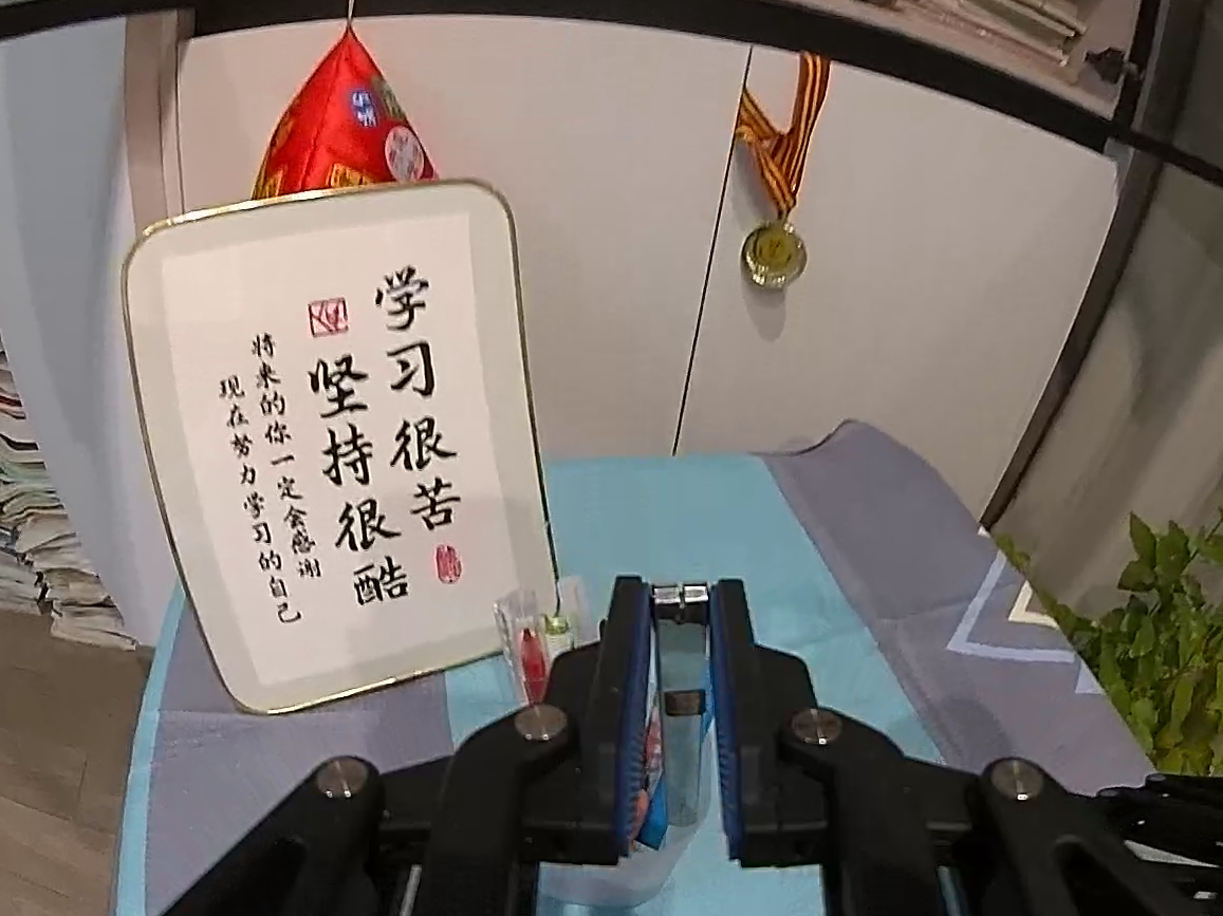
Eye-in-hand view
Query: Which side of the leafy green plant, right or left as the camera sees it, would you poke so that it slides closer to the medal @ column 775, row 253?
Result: right
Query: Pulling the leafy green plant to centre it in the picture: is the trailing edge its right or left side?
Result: right
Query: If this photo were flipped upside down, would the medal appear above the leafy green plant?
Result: no
